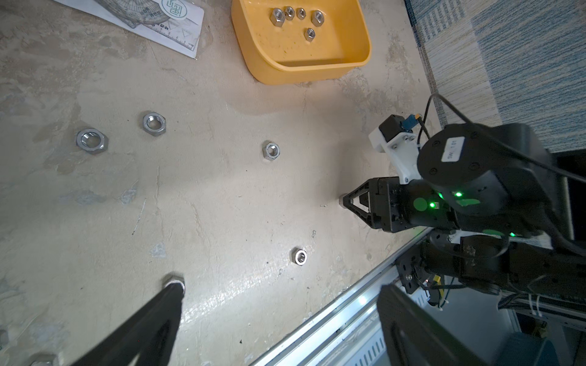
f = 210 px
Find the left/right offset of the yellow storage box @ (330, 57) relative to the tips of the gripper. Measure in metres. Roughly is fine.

0.09 m to the right

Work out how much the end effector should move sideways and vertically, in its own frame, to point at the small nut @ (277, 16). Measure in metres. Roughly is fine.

0.01 m to the left, then 0.16 m up

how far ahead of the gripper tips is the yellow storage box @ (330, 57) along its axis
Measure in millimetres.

about 402 mm

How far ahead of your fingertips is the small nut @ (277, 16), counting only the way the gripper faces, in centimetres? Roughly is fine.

about 38 cm

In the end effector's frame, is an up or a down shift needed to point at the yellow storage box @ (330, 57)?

up

